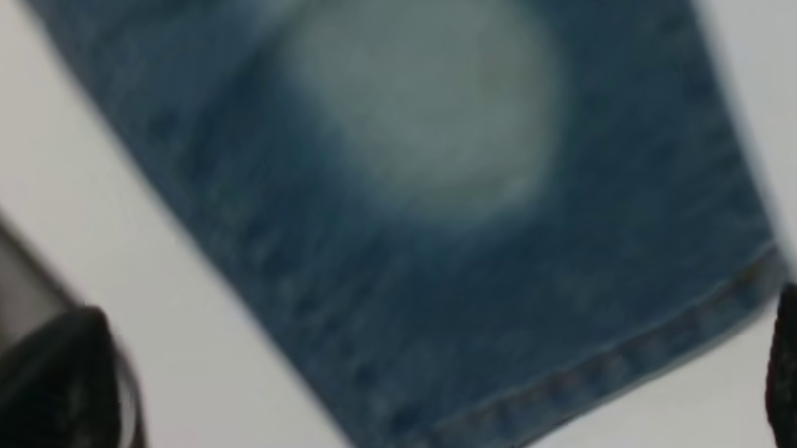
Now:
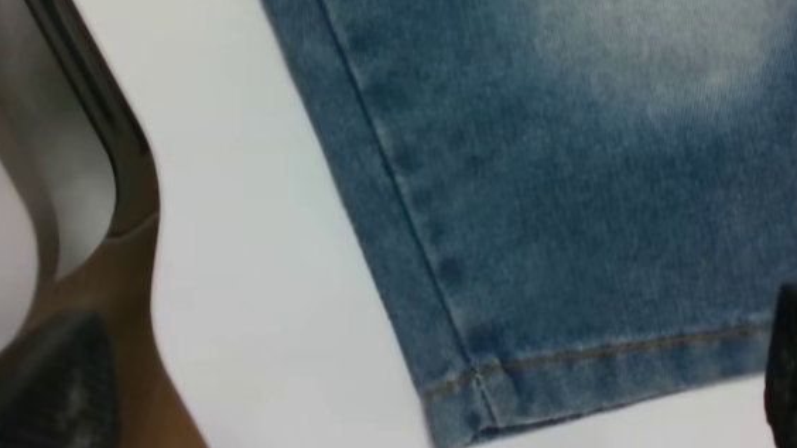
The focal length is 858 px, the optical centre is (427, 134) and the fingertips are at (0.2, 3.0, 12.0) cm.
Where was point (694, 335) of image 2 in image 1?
[565, 374]
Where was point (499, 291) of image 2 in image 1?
[407, 382]
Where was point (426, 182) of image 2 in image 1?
[328, 315]
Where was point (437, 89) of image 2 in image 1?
[317, 247]
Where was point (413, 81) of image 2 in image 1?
[298, 246]
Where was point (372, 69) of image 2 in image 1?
[266, 244]
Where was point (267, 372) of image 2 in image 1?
out of view
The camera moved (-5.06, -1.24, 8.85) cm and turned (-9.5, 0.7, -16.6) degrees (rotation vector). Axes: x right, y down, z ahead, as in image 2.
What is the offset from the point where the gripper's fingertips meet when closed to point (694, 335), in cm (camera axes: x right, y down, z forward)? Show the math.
In image 1: (565, 374)
Lens distortion: small
With the camera's turn undone = (565, 374) rotated by (9.5, -0.7, 16.6) degrees = (498, 254)
Parallax in x = 498 − 694 = -196 px
Pixels from centre = 498 − 427 = 71 px
Depth = (focal length × move right − pixels from centre × move ahead) / parallax = (858 × (-5.06) − 71 × 8.85) / (-196) = (-4341.48 − 628.35) / (-196) = -4969.83 / (-196) = 25.4 cm
Right of the camera = (x − centre x) × depth / focal length = (694 − 427) × 25.4 / 858 = 7.9 cm
Down from the camera = (y − centre y) × depth / focal length = (335 − 134) × 25.4 / 858 = 6.0 cm
From the fingertips = (right, down, depth) − fingertips = (7.9, 6.0, 25.4) − (0.2, 3.0, 12.0) = (7.7, 3.0, 13.4) cm
Between the fingers? no
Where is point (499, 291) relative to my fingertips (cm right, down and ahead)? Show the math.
In image 1: (407, 382)
Lens distortion: small
With the camera's turn undone = (407, 382) rotated by (9.5, -0.7, 16.6) degrees = (350, 219)
Parallax in x = 350 − 499 = -149 px
Pixels from centre = 350 − 427 = -77 px
Depth = (focal length × move right − pixels from centre × move ahead) / parallax = (858 × (-5.06) − (-77) × 8.85) / (-149) = (-4341.48 − (-681.45)) / (-149) = -3660.03 / (-149) = 24.6 cm
Right of the camera = (x − centre x) × depth / focal length = (499 − 427) × 24.6 / 858 = 2.1 cm
Down from the camera = (y − centre y) × depth / focal length = (291 − 134) × 24.6 / 858 = 4.5 cm
From the fingertips = (right, down, depth) − fingertips = (2.1, 4.5, 24.6) − (0.2, 3.0, 12.0) = (1.9, 1.5, 12.6) cm
Between the fingers? no
